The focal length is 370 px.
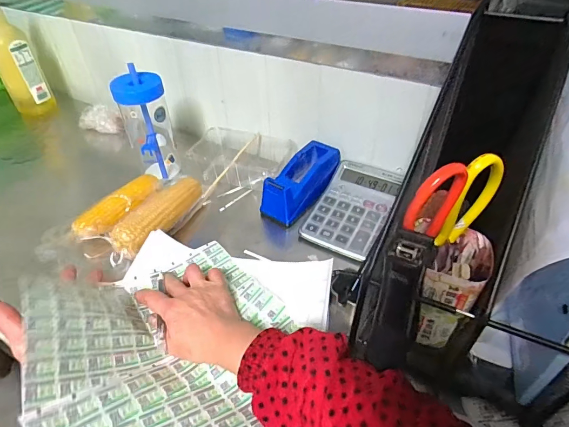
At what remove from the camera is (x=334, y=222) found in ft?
1.825

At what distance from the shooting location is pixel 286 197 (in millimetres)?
559

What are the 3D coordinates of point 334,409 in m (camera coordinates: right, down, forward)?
(0.040, 0.157, 0.299)

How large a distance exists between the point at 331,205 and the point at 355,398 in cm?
32.5

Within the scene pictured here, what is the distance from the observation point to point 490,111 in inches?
16.71

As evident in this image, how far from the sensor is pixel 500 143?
1.394ft

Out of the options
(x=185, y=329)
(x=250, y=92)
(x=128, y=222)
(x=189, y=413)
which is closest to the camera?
(x=189, y=413)

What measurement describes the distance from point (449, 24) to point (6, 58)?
0.849 m

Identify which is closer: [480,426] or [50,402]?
[50,402]

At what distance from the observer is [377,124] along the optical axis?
556mm

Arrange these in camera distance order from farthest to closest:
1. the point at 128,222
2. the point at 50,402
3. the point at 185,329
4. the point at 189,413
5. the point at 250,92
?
the point at 250,92
the point at 128,222
the point at 185,329
the point at 189,413
the point at 50,402

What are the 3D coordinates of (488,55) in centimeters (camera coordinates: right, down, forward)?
(22.7, -17.6, 41.2)

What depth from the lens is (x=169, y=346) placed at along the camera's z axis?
409mm

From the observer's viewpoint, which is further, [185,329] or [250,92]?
[250,92]

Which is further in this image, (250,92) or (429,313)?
(250,92)

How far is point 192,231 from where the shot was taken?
0.603 meters

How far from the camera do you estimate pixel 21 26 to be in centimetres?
86.4

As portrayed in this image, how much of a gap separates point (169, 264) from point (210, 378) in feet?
0.579

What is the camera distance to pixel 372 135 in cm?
57.2

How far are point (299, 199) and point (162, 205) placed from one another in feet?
0.678

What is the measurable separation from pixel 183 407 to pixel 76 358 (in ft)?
0.373

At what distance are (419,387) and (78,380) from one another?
1.124 ft

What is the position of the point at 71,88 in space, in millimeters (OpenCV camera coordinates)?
(-529, -312, 923)
